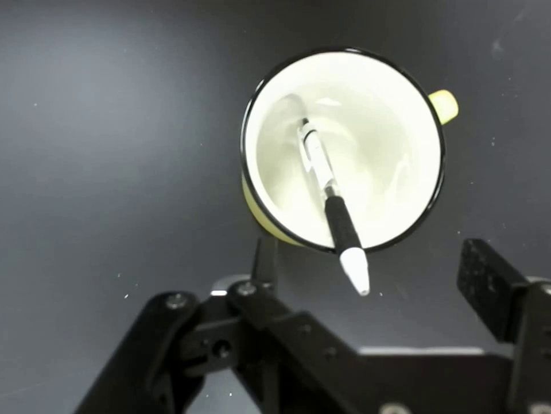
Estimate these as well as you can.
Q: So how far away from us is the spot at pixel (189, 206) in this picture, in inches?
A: Approx. 10.4 inches
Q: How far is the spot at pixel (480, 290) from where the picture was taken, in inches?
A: Approx. 5.7 inches
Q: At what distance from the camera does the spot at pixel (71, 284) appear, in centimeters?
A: Approx. 24.9 centimeters
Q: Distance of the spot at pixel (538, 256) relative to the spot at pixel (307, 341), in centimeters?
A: Approx. 27.0 centimeters
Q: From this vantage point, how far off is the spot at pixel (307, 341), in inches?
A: Approx. 3.5 inches
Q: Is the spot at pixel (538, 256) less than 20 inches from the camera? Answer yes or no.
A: Yes
